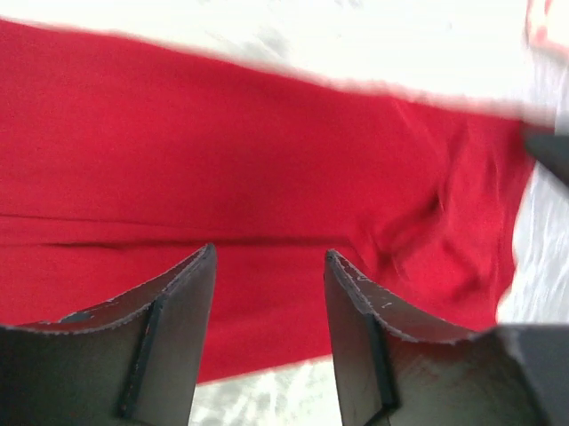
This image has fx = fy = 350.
Operator: How do the surface at (490, 281) and the surface at (500, 46) compare, which is closer to the camera?
Robot: the surface at (500, 46)
Operator: closer one? the surface at (291, 31) / the surface at (487, 53)
Robot: the surface at (291, 31)
Operator: Is it the case that the surface at (520, 88) is closer to the camera than the surface at (177, 157)? (Y/N)
Robot: N
Operator: The surface at (113, 28) — depth, in mm?
Robot: 201 mm
